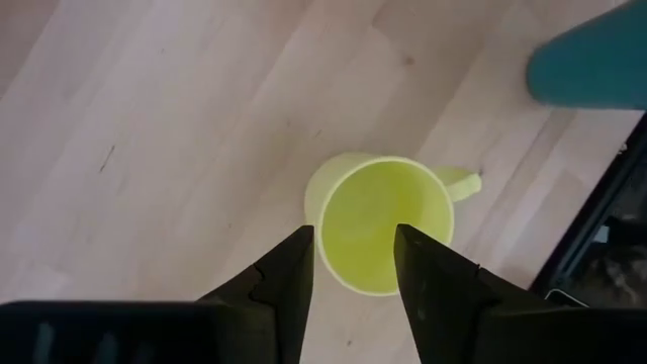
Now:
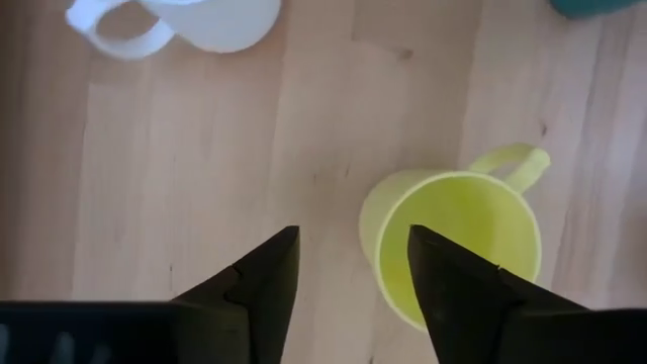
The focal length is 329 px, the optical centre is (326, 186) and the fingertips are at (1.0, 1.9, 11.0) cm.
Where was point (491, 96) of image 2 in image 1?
[456, 127]
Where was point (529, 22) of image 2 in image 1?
[505, 87]
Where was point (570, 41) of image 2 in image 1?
[524, 117]
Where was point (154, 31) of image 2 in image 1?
out of view
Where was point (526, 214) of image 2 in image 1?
[448, 216]
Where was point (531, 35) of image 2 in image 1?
[502, 97]
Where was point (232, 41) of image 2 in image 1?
out of view
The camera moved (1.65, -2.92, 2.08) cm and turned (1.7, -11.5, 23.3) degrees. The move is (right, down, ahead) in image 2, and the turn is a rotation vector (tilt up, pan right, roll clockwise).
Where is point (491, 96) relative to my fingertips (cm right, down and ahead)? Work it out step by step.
Match in image 1: (456, 127)
Lens distortion: small
Corrected for the turn = (456, 127) rotated by (-1.7, 11.5, -23.3) degrees = (500, 67)
Disparity in y = 67 - 96 = -29 px
Pixels from centre = 67 - 186 = -119 px
Depth = (focal length * move down - pixels from centre * move ahead) / disparity = (329 * (-2.92) - (-119) * 2.08) / (-29) = (-960.68 - (-247.52)) / (-29) = -713.16 / (-29) = 24.6 cm
Right of the camera: about 12.5 cm
Down from the camera: about -6.8 cm
Offset = (right, down, depth) - fingertips = (12.5, -6.8, 24.6) - (1.0, 1.9, 11.0) = (11.5, -8.7, 13.6) cm
Would the fingertips close on that exact spot? no
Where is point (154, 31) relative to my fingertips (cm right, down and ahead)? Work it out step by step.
Match in image 1: out of view, so can't triangulate
Depth by eye: about 22.4 cm
Right of the camera: about -11.9 cm
Down from the camera: about -10.7 cm
Offset = (right, down, depth) - fingertips = (-11.9, -10.7, 22.4) - (1.0, 1.9, 11.0) = (-12.9, -12.6, 11.4) cm
Would the fingertips close on that exact spot? no
